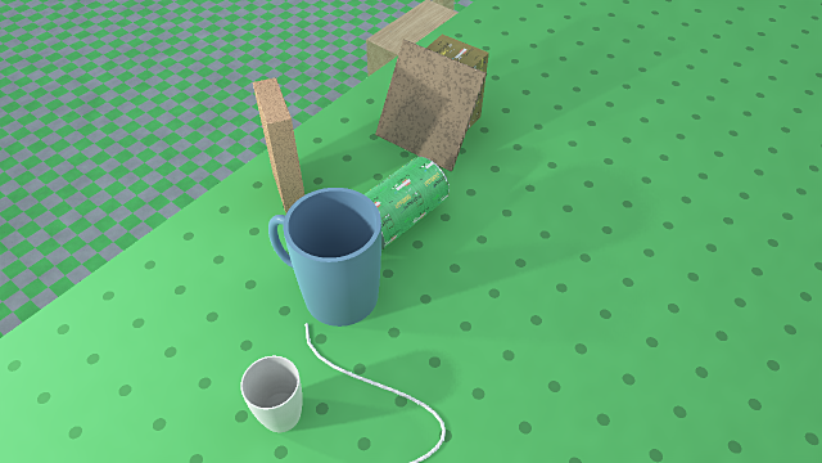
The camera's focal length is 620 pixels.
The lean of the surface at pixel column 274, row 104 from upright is 90 deg.
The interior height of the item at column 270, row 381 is 6.5 centimeters.
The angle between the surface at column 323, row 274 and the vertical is 1 deg.
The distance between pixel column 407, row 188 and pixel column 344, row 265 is 17.5 centimeters.
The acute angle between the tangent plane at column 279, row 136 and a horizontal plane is 90 deg.
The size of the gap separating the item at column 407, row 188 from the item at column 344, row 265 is 2.0 centimeters.
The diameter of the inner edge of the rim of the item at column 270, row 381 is 5.0 centimeters.
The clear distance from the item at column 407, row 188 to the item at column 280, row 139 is 6.6 centimeters.
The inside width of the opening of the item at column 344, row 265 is 8.7 centimeters.
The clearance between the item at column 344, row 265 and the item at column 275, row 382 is 7.9 centimeters.
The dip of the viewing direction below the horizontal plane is 51 deg.
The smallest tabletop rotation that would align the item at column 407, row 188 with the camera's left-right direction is 46 deg.
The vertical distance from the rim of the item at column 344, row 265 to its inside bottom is 12.6 centimeters.
